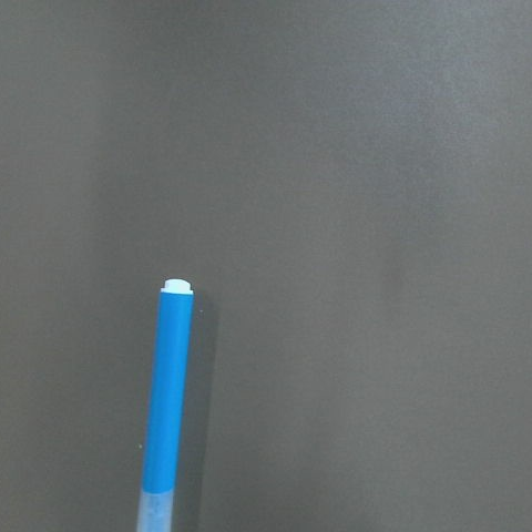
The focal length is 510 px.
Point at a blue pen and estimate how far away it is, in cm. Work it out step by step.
Pixel: (176, 294)
Opposite edges: (150, 404), (182, 407)
Span in pixels = sqrt((182 - 150)**2 + (407 - 404)**2) = 32 px
Real span ~ 1.4 cm
Distance from the camera = focal length * real span / span in pixels = 510 * 1.4 / 32 = 22.3 cm
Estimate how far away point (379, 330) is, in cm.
24.9
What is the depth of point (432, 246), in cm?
25.1
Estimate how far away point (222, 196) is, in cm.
25.2
